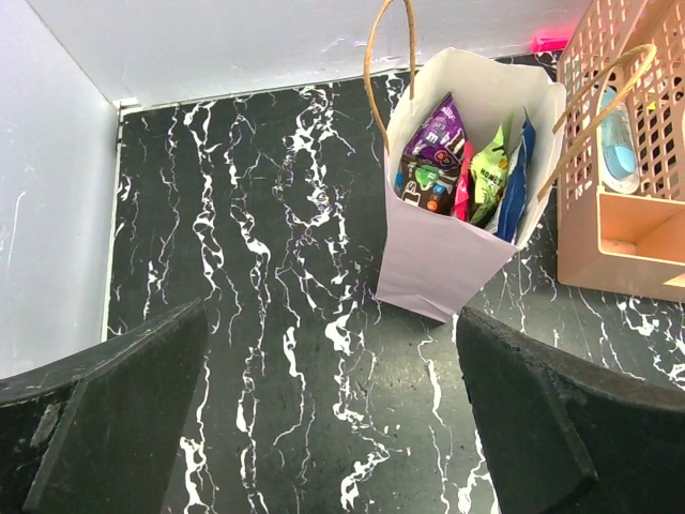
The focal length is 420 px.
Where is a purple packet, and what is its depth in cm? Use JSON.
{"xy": [439, 141], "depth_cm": 36.3}
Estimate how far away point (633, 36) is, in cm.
50.3
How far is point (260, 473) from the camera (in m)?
0.40
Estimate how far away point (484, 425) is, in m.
0.12
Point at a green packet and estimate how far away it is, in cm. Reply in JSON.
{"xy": [488, 163], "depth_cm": 34.3}
